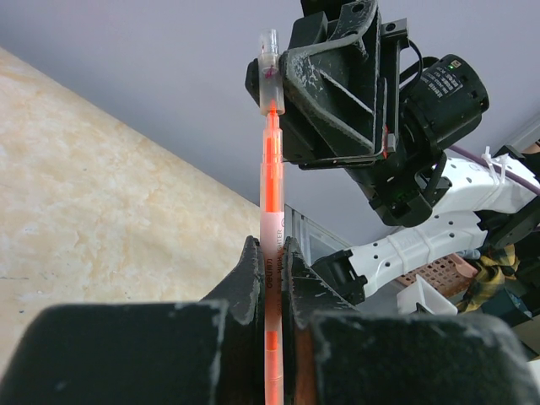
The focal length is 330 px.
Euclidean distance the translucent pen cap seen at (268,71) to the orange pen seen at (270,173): 3.9 centimeters
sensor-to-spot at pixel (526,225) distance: 43.7 centimeters
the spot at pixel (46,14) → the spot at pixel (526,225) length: 83.6 centimeters
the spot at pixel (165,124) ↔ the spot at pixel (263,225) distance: 62.6 centimeters
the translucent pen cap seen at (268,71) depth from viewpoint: 12.6 centimeters
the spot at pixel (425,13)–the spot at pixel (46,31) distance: 67.6 centimeters
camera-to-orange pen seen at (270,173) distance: 12.7 centimeters
